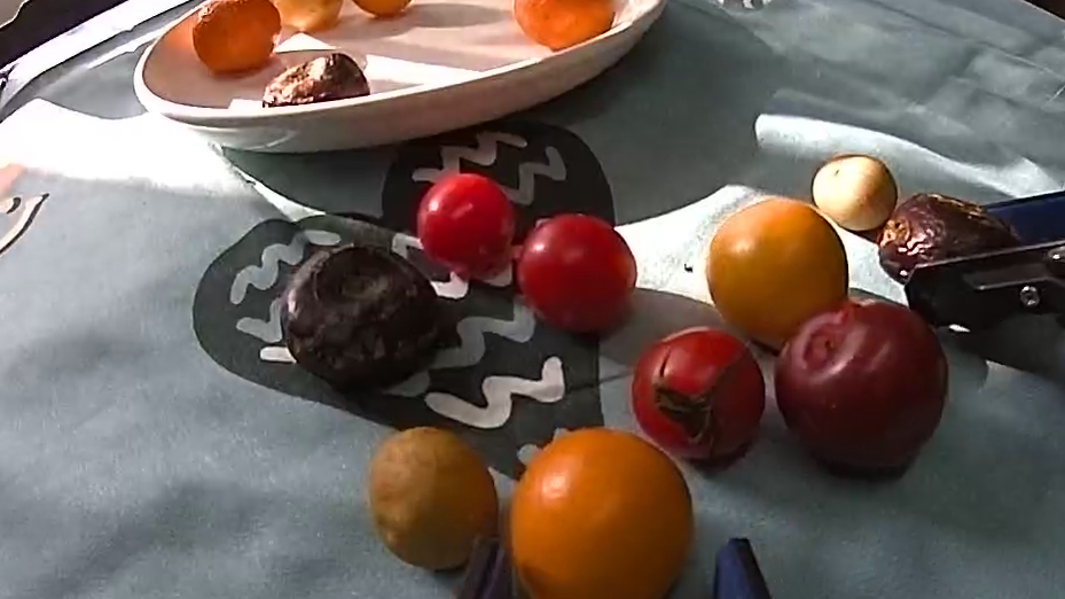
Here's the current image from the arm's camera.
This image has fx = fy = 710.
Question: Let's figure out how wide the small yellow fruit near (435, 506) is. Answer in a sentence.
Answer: The width of the small yellow fruit near (435, 506) is 2.6 cm.

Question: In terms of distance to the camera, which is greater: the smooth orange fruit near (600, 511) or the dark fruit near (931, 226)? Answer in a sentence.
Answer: Of the smooth orange fruit near (600, 511) and the dark fruit near (931, 226), the one sitting further away is the dark fruit.

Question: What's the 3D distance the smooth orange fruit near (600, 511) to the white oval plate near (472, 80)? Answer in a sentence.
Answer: The real-world distance between the smooth orange fruit near (600, 511) and the white oval plate near (472, 80) is approximately 15.6 cm.

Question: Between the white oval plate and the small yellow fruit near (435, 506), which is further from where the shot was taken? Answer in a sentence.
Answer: Of the small yellow fruit near (435, 506) and the white oval plate, the one farther from the camera is the white oval plate.

